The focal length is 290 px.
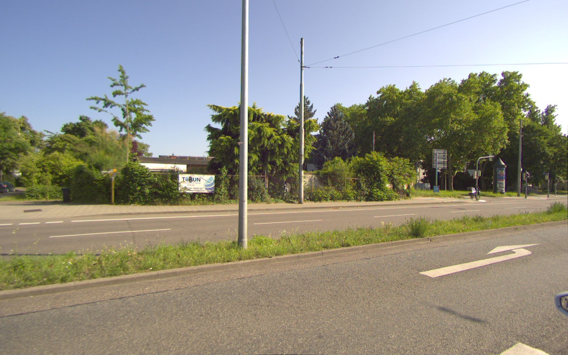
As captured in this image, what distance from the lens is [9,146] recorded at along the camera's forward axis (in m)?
43.0

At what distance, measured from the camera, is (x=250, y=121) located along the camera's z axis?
752 inches

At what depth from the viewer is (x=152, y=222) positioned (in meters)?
10.1

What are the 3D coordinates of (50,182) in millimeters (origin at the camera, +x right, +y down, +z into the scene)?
(-19348, 244, 23881)

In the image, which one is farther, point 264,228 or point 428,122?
point 428,122

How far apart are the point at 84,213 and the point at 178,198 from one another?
4.73m

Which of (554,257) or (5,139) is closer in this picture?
(554,257)

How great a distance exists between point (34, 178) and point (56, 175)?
1.40m

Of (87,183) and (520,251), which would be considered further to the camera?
(87,183)

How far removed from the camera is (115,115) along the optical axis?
27.8 meters

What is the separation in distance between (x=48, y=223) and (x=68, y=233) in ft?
9.14

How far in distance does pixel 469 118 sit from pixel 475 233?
48.0 m

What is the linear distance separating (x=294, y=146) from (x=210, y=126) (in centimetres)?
593

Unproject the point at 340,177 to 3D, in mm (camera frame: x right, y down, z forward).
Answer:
(5559, -254, 29511)

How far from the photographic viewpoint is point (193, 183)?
1692 centimetres

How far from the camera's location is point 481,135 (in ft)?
151

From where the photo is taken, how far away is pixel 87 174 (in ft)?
56.2

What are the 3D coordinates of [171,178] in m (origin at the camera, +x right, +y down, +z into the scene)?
(-6.90, -0.09, 17.51)

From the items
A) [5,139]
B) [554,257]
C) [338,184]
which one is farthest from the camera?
[5,139]

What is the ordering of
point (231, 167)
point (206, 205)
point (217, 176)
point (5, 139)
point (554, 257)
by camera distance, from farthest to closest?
1. point (5, 139)
2. point (231, 167)
3. point (217, 176)
4. point (206, 205)
5. point (554, 257)

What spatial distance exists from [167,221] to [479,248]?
961 cm

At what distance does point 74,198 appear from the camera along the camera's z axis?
59.0ft

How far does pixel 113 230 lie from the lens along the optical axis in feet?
28.1
